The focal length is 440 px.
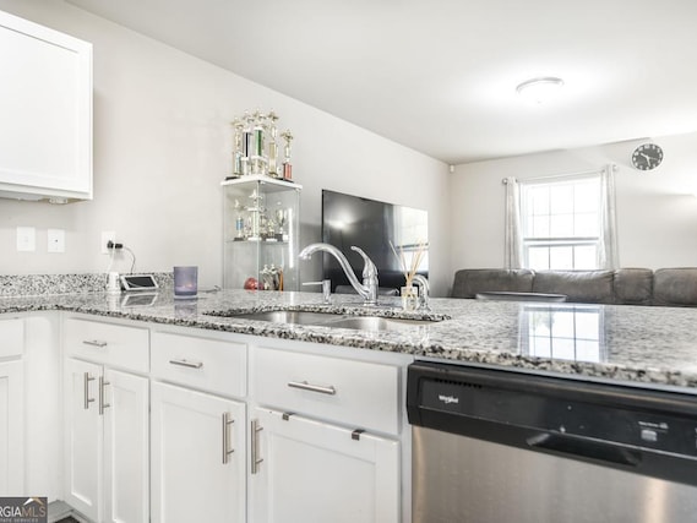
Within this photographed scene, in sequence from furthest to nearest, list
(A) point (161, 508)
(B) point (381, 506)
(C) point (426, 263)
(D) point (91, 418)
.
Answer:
(C) point (426, 263), (D) point (91, 418), (A) point (161, 508), (B) point (381, 506)

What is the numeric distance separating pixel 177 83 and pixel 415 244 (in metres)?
2.96

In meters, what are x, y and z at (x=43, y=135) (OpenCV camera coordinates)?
(-1.31, -0.54, 1.92)

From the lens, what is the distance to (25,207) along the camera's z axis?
215cm

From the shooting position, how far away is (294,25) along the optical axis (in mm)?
2528

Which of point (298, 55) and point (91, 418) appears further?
point (298, 55)

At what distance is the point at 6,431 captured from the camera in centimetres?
165

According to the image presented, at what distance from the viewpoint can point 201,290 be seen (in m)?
2.69

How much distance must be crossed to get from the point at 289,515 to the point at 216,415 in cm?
34

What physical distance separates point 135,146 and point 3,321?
51.5 inches

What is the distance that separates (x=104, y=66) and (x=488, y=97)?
2811 millimetres

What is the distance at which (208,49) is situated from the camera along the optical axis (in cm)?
282

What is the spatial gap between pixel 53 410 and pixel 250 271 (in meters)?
1.46

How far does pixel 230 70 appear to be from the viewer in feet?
10.3

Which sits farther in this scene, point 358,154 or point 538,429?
point 358,154

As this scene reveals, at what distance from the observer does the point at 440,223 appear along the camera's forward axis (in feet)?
19.7

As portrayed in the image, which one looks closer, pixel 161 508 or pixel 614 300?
pixel 161 508

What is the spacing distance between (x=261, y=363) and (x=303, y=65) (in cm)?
249

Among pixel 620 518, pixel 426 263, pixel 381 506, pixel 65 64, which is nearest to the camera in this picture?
pixel 620 518

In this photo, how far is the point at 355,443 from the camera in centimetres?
97

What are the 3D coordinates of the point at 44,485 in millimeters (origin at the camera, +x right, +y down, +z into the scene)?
(-1205, 890, 1766)

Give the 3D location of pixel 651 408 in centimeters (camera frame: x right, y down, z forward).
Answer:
(46, 22, 64)

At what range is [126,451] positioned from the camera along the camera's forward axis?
59.5 inches
